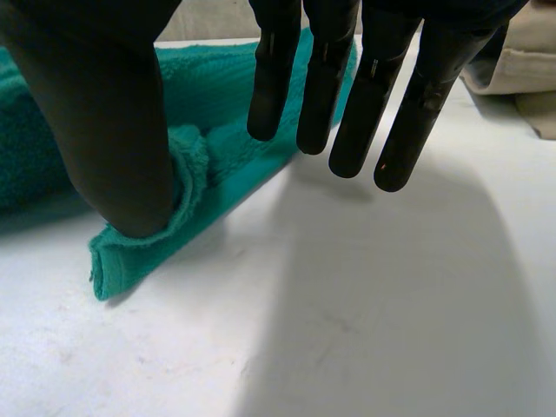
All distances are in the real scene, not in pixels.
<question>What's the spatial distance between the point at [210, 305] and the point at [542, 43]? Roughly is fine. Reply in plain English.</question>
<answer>Close to 7 in.</answer>
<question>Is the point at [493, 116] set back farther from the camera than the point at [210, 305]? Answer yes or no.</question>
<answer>Yes.</answer>
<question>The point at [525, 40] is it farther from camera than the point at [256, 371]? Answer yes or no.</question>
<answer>Yes.</answer>
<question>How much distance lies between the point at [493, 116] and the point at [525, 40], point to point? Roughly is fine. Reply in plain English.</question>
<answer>The distance is about 2 in.</answer>
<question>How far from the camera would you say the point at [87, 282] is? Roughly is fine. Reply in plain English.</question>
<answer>I'd estimate 4 in.</answer>
